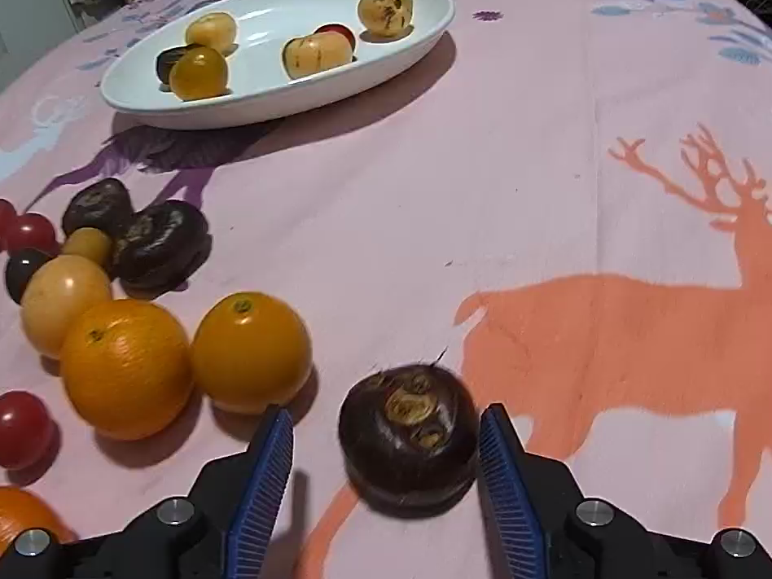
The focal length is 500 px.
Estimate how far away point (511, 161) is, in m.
0.225
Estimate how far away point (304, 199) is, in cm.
22.6
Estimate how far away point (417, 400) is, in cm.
13.0
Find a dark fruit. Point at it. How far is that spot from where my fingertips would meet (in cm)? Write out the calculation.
Where the fingertips would meet: pixel (392, 428), depth ≈ 12.9 cm
Dark fruit: pixel (409, 427), depth ≈ 12.5 cm
Ahead = object depth - fingertip depth = 12.5 - 12.9 = -0.4 cm
Right of the fingertips ≈ 0.4 cm
Down from the fingertips ≈ -0.1 cm
Distance = sqrt(ahead^2 + right^2 + down^2) = sqrt((-0.4)^2 + 0.4^2 + (-0.1)^2) = 0.6 cm
